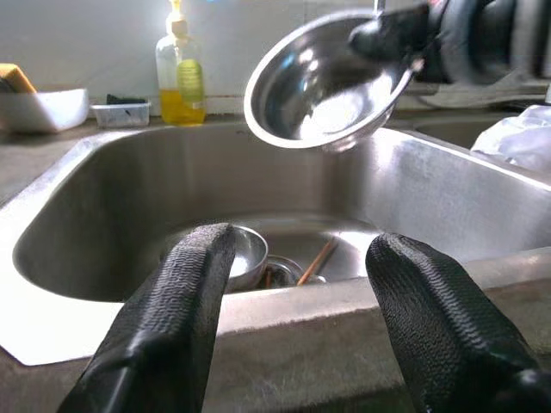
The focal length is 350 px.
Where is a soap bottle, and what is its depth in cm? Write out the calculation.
Position in the image: (176, 52)
Edges: (157, 64), (199, 61)
Size in pixels = sqrt((199 - 157)^2 + (64 - 61)^2) = 42 px
True size ≈ 6.4 cm
Distance from the camera = focal length * true size / size in pixels = 350 * 6.4 / 42 = 53.3 cm
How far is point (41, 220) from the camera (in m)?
0.256
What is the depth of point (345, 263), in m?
0.574
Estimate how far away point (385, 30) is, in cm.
24.3
